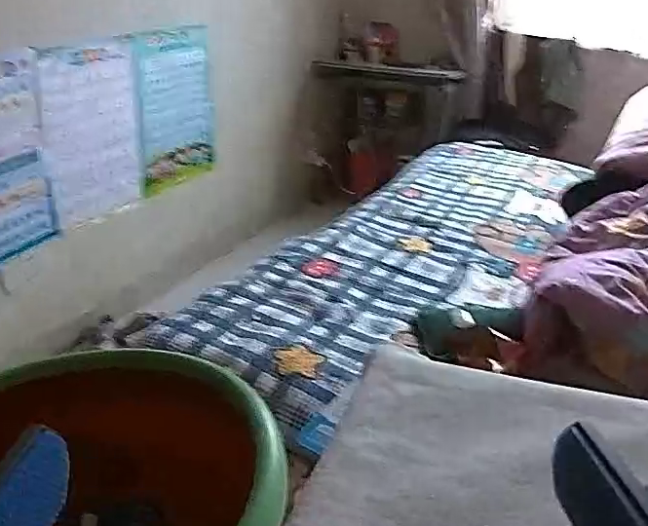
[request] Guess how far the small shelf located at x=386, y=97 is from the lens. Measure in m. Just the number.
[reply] 2.94
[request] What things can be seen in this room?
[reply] A bed, checked bedding, a purple quilt, wall posters, a shelf, a tub and a curtain
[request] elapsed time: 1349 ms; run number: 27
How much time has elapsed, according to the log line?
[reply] The elapsed time is 1349 ms.
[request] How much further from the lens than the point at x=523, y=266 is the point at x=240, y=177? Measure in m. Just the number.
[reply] 1.10
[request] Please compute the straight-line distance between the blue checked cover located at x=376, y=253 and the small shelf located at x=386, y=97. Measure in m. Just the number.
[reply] 1.73
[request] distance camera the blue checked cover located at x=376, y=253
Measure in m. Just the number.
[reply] 1.42
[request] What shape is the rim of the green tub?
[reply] The rim of the tub is round.
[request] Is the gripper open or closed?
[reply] Open
